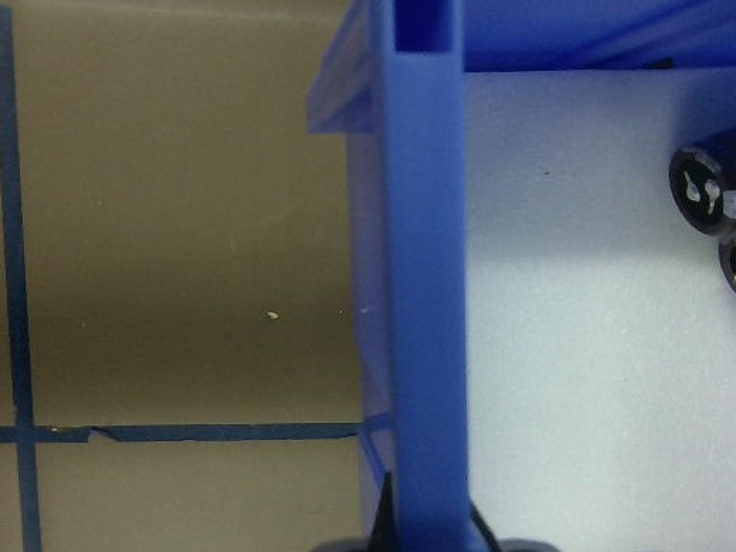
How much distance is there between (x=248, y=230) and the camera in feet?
1.201

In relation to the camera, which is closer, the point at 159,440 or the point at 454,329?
the point at 454,329

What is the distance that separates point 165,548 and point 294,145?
0.811ft

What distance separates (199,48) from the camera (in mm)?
349

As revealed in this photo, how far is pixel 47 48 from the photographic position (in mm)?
341

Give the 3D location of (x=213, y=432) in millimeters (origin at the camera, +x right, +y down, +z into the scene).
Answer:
(-89, 90, 381)

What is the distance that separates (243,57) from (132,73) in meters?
0.058

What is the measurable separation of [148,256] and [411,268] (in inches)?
11.37

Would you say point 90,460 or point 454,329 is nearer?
point 454,329

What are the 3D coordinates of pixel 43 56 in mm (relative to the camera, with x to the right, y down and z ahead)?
(-168, -114, 341)

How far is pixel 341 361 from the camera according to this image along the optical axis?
383 mm

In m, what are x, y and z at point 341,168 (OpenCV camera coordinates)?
(-0.015, -0.060, 0.365)

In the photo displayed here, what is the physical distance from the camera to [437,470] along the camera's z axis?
11.1 centimetres

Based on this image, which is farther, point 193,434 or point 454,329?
point 193,434

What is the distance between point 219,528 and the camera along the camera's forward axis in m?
0.390

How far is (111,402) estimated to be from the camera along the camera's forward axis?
0.372 m

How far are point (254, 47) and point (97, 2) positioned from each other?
8.2 centimetres

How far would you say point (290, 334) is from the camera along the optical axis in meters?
0.377

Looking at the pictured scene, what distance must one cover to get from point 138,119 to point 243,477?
21.1 centimetres

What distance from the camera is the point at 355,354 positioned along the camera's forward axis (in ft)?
1.259

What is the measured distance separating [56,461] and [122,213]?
0.482ft
